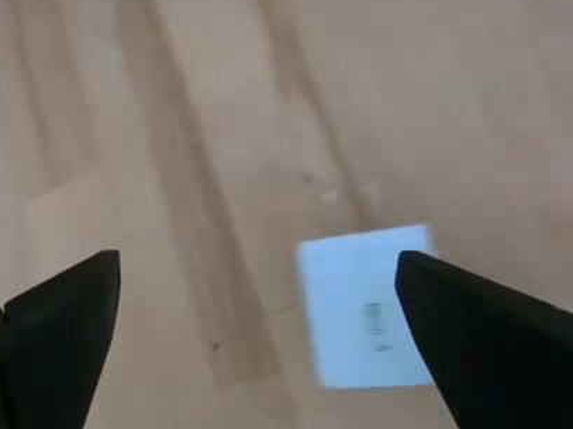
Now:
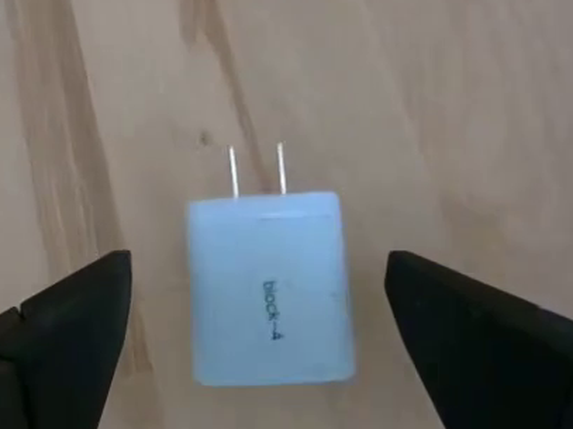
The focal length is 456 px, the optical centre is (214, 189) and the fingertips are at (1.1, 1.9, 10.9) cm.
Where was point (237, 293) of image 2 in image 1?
[344, 313]
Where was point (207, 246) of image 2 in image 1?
[316, 276]
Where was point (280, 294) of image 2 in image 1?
[384, 314]
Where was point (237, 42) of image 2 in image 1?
[325, 90]
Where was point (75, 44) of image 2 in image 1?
[191, 110]
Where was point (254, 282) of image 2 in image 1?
[358, 304]
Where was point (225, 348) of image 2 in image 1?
[342, 358]
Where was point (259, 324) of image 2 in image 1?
[367, 338]
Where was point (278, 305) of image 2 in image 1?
[383, 323]
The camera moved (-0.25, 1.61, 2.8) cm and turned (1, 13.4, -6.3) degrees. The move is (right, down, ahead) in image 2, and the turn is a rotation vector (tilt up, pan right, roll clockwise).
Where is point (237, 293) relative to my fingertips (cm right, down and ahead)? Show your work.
In image 1: (344, 313)
Lens distortion: small
With the camera's turn undone = (344, 313) rotated by (-1, -13.4, 6.3) degrees = (220, 325)
Disparity in y = 325 − 293 = 32 px
Pixels from centre = 325 − 189 = 136 px
Depth = (focal length × move down − pixels from centre × move ahead) / disparity = (456 × 1.61 − 136 × 2.8) / 32 = (734.16 − 380.8) / 32 = 353.36 / 32 = 11.0 cm
Right of the camera = (x − centre x) × depth / focal length = (237 − 214) × 11.0 / 456 = 0.6 cm
Down from the camera = (y − centre y) × depth / focal length = (293 − 189) × 11.0 / 456 = 2.5 cm
From the fingertips = (right, down, depth) − fingertips = (0.6, 2.5, 11.0) − (1.1, 1.9, 10.9) = (-0.5, 0.6, 0.1) cm
Between the fingers? yes
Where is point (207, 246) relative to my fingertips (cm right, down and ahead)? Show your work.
In image 1: (316, 276)
Lens distortion: small
With the camera's turn undone = (316, 276) rotated by (-1, -13.4, 6.3) degrees = (198, 287)
Disparity in y = 287 − 246 = 41 px
Pixels from centre = 287 − 189 = 98 px
Depth = (focal length × move down − pixels from centre × move ahead) / disparity = (456 × 1.61 − 98 × 2.8) / 41 = (734.16 − 274.4) / 41 = 459.76 / 41 = 11.2 cm
Right of the camera = (x − centre x) × depth / focal length = (207 − 214) × 11.2 / 456 = -0.2 cm
Down from the camera = (y − centre y) × depth / focal length = (246 − 189) × 11.2 / 456 = 1.4 cm
From the fingertips = (right, down, depth) − fingertips = (-0.2, 1.4, 11.2) − (1.1, 1.9, 10.9) = (-1.3, -0.5, 0.3) cm
Between the fingers? yes
